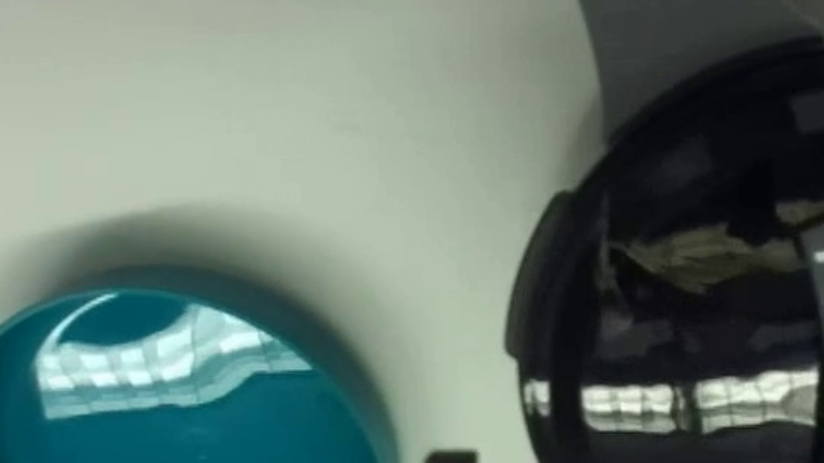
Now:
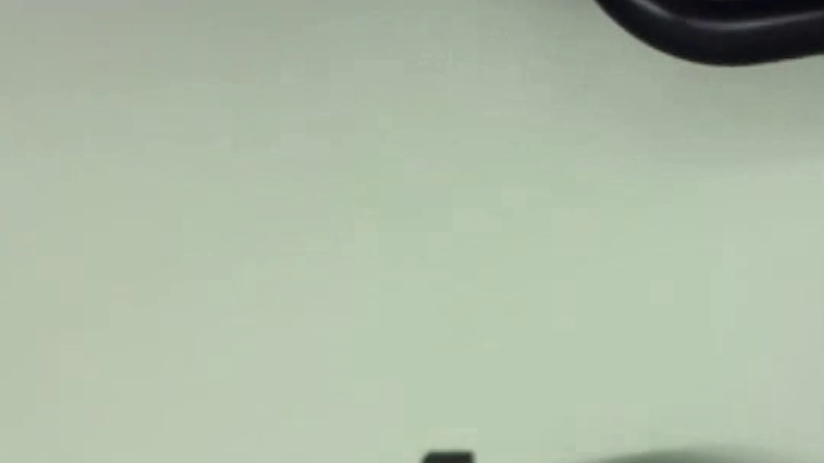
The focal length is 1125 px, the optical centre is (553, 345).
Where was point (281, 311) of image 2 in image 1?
out of view
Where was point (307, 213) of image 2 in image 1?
out of view
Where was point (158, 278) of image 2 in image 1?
out of view
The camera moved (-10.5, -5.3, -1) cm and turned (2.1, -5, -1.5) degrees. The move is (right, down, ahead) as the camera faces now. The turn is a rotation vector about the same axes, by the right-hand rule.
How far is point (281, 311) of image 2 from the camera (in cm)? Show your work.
Same point in image 1: out of view, so can't triangulate
Depth ~ 29.5 cm
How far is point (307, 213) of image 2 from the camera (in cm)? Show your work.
Same point in image 1: out of view, so can't triangulate
Depth ~ 28.3 cm
